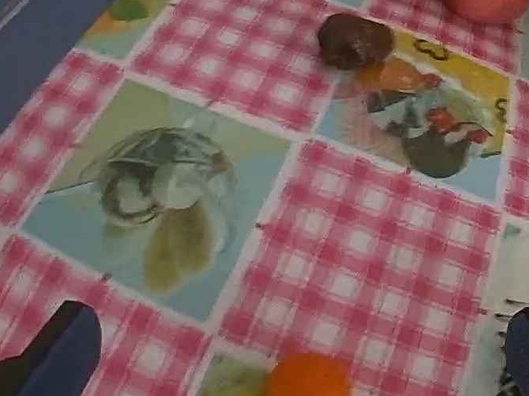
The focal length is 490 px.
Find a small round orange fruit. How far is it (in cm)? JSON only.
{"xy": [306, 390], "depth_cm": 18.8}
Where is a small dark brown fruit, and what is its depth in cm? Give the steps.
Pixel: (350, 42)
Opposite edges: (347, 69), (361, 16)
Apparent size = sqrt((361 - 347)**2 + (69 - 16)**2) = 55 px
True size ~ 3.5 cm
Distance = focal length * true size / apparent size = 490 * 3.5 / 55 = 31.2 cm
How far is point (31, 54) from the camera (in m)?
0.29
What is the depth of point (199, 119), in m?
0.28
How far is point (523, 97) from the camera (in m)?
0.33
